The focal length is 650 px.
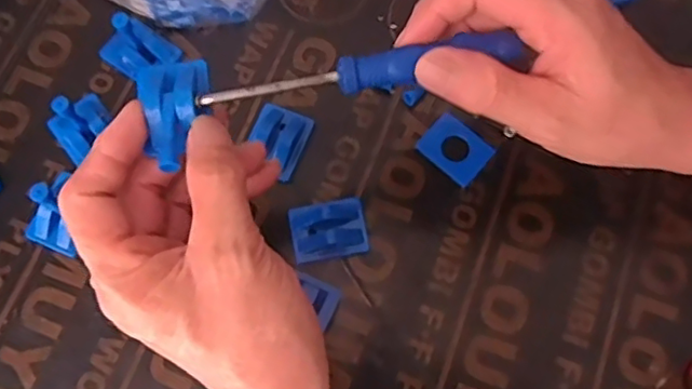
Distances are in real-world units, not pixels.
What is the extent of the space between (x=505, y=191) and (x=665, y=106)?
0.12m

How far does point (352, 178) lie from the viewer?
403 millimetres

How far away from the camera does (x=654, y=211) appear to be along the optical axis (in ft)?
1.30

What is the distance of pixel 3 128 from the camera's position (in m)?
0.41

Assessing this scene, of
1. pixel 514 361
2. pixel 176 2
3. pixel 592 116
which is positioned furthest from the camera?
pixel 176 2

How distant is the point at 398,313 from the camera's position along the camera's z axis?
377 mm

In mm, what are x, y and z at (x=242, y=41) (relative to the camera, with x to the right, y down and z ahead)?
(-69, -101, 432)

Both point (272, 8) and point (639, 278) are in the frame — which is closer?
point (639, 278)

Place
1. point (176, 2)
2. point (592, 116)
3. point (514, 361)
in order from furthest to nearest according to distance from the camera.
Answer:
point (176, 2)
point (514, 361)
point (592, 116)

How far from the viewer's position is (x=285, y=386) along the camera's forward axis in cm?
27.4

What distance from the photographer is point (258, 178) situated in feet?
1.09

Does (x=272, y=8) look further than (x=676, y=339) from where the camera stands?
Yes

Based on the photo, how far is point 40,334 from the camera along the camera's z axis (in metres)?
0.38

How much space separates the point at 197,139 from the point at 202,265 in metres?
0.06

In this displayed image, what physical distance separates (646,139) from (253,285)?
19.3cm

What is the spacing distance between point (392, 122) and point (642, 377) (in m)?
0.21

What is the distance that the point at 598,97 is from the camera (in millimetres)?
292

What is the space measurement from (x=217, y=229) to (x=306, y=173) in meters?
0.14

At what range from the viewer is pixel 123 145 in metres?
0.30

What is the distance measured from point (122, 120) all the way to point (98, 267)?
6.8 centimetres

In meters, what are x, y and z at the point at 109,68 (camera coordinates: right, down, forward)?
(-0.153, -0.082, 0.425)

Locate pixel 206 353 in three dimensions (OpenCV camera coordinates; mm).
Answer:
(-57, 66, 273)
